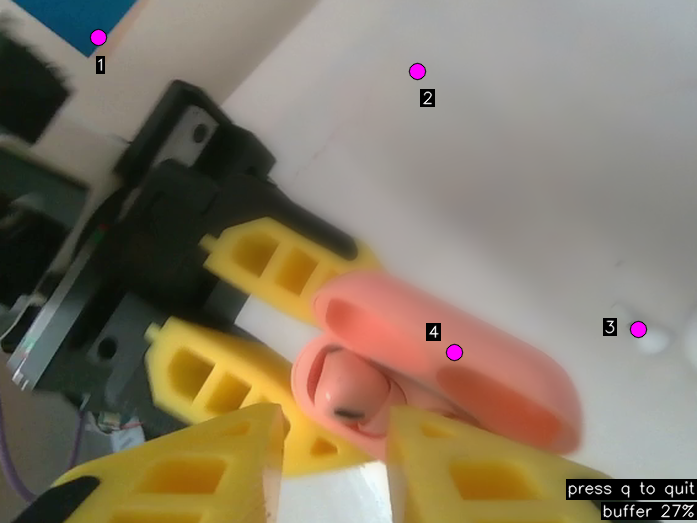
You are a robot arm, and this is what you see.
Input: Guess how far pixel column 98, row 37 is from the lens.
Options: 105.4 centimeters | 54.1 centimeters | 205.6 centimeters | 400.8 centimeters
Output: 54.1 centimeters
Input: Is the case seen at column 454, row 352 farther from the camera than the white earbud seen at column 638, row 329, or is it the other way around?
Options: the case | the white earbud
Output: the white earbud
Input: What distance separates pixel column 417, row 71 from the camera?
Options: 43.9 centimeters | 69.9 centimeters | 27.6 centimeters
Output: 43.9 centimeters
